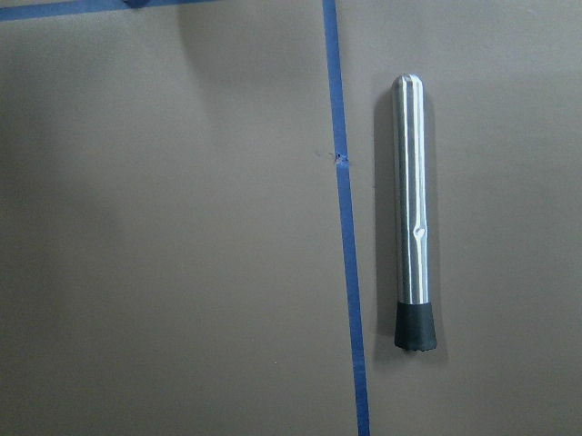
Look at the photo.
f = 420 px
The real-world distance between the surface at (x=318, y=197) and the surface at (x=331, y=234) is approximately 3 cm.
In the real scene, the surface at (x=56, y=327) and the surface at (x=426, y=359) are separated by 30 cm, point to point.
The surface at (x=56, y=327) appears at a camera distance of 34 cm.
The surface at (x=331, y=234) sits 34 cm from the camera.
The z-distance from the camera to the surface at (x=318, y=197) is 33 cm.
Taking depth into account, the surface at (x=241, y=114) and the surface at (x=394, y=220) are 15 cm apart.
